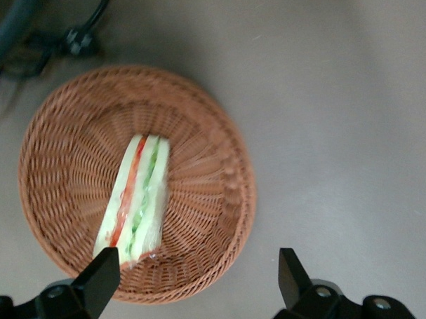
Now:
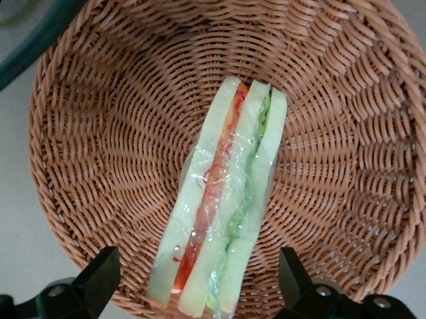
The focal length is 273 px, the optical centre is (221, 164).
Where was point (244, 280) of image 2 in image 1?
[175, 259]
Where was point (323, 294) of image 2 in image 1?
on the gripper
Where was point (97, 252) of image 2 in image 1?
[74, 257]
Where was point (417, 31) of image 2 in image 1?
[236, 93]
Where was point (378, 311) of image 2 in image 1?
on the gripper
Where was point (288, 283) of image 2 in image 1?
on the gripper
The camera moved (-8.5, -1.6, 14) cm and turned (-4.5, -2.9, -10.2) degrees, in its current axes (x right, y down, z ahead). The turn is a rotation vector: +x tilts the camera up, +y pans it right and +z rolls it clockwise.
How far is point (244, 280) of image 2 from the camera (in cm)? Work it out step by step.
In image 1: (175, 259)
Lens distortion: small
Without the rotation = (175, 259) rotated by (4.5, 2.9, 10.2) degrees = (176, 227)
Shift in x = 176 - 244 = -68 px
Pixels from centre = 176 - 221 = -45 px
Depth = (focal length · move right - pixels from centre · move ahead) / shift = (273 · (-8.5) - (-45) · 14) / (-68) = (-2320.5 - (-630)) / (-68) = -1690.5 / (-68) = 24.9 cm
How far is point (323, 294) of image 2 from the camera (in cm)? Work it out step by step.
In image 1: it moves with the camera, so can't triangulate
Depth ≈ 10.2 cm
